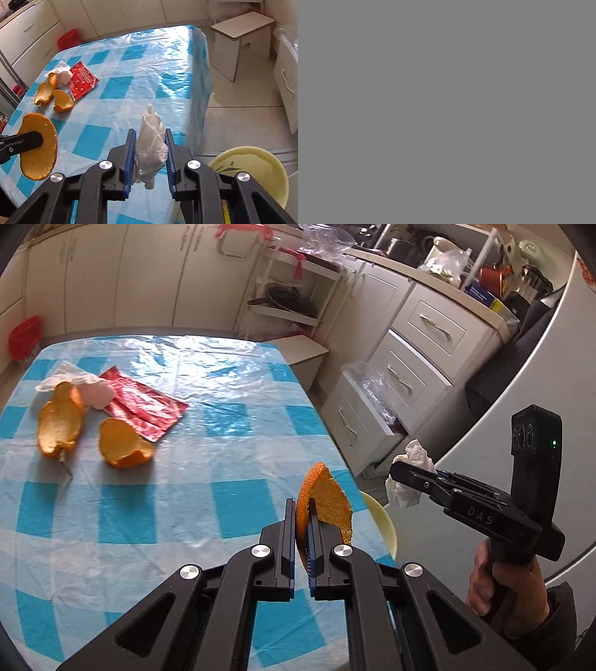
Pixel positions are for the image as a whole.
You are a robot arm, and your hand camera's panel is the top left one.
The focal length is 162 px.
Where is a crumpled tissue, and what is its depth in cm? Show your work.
Pixel: (151, 145)
Edge pixels: (135, 146), (168, 148)
Size in the image = sqrt((168 - 135)^2 + (148 - 146)^2) = 33 px
Physical size: about 2.0 cm
Depth = focal length * physical size / size in the image = 162 * 2.0 / 33 = 9.8 cm
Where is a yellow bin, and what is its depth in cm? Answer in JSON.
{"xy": [255, 168], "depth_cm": 32.2}
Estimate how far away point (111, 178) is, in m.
0.073
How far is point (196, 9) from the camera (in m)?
1.118
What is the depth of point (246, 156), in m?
0.320
